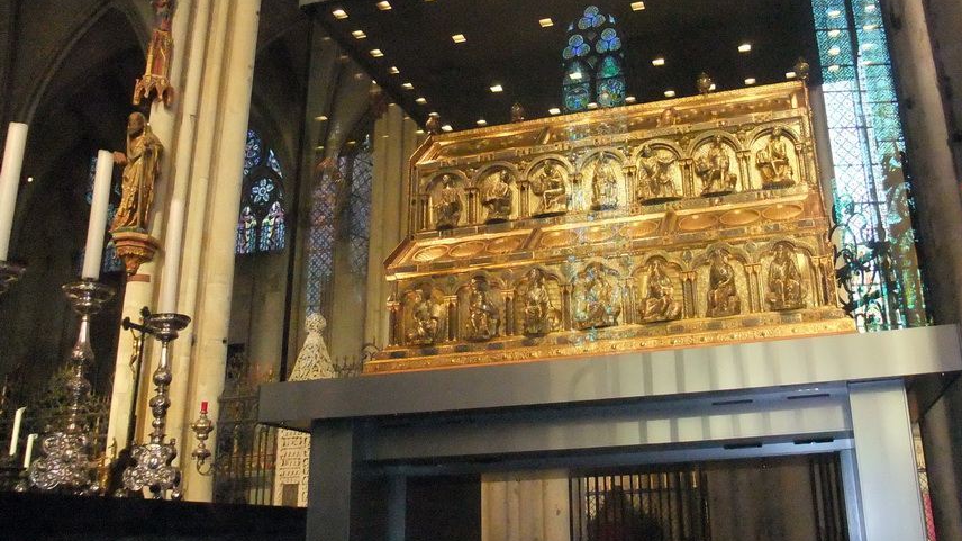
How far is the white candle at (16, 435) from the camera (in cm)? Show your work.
Opposite edges: (21, 407), (10, 457)
Physical size ≈ 23.9 cm
Size in pixels = √((21 - 10)² + (457 - 407)²) = 51 px
Focal length ≈ 880 px
Distance from the camera = focal length · physical size / size in pixels = 880 · 23.9 / 51 = 412.4 cm
